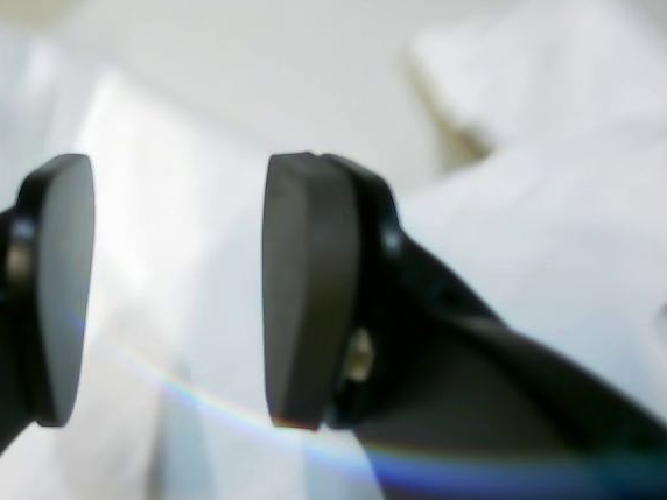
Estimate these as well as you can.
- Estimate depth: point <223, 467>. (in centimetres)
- Roughly 20.4 cm
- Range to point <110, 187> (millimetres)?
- Roughly 232 mm
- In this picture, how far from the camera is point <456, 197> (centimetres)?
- Roughly 26.4 cm
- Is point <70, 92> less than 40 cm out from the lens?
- Yep
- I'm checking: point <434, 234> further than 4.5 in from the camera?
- Yep
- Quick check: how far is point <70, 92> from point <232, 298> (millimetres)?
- Roughly 110 mm
